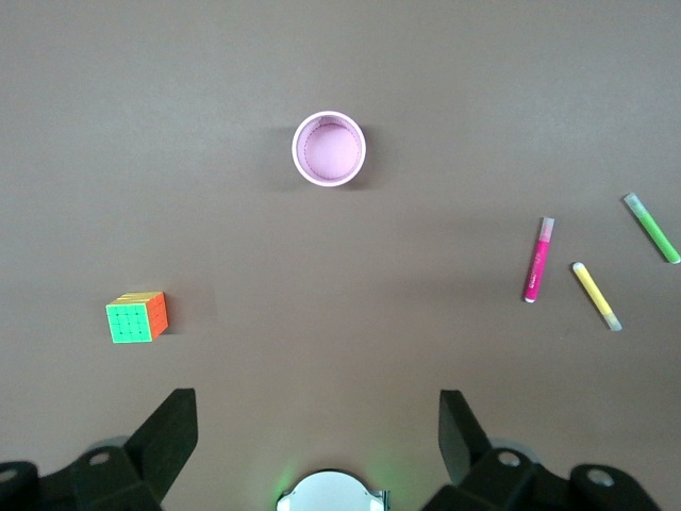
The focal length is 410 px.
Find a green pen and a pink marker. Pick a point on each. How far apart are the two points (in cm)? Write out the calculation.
Green pen: at (632, 201), depth: about 60.5 cm
Pink marker: at (547, 226), depth: about 61.4 cm
Difference in the image plane: about 12.8 cm
Depth difference = 61.4 - 60.5 = 0.9 cm
Straight-line distance = sqrt(difference in the image plane^2 + depth difference^2) = sqrt(12.8^2 + 0.9^2) = 12.8 cm
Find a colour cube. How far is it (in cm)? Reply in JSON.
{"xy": [138, 318], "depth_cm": 59.0}
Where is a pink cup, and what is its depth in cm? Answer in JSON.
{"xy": [330, 144], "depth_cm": 58.7}
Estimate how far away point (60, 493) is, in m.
0.099
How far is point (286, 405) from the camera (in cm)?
68.7
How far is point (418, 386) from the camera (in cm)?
67.9
